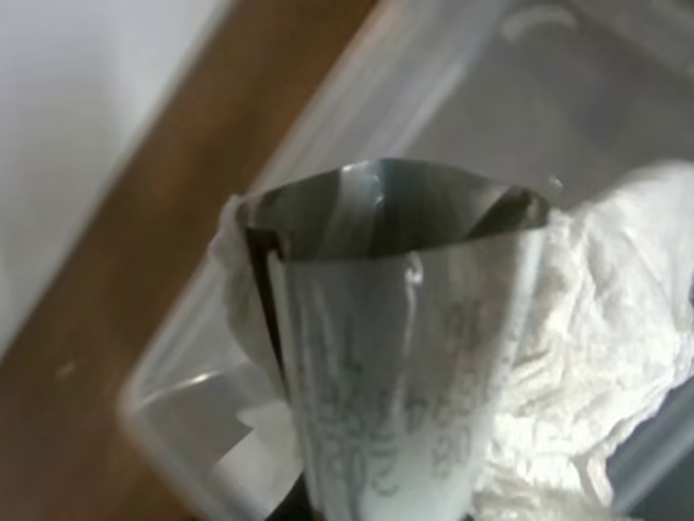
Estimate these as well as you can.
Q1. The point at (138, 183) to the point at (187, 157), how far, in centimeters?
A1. About 4.4 cm.

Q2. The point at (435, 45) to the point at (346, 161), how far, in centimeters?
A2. About 8.9 cm.

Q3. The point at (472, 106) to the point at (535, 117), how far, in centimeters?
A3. About 3.8 cm.

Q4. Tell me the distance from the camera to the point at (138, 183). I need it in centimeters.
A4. The point at (138, 183) sits about 35.1 cm away.

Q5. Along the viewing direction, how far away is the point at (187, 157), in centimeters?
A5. The depth is 34.0 cm.

